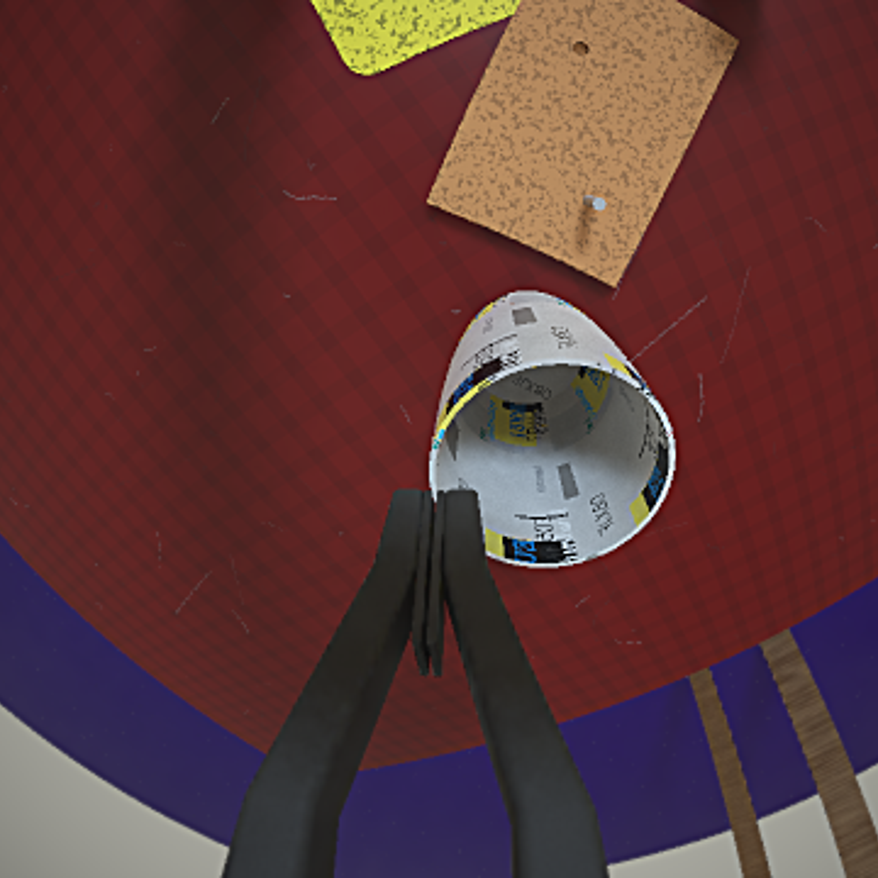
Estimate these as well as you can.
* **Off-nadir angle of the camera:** 30°
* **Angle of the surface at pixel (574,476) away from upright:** 2°
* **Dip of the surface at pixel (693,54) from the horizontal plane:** 0°
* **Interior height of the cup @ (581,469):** 4.3 inches
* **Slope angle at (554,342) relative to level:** 90°
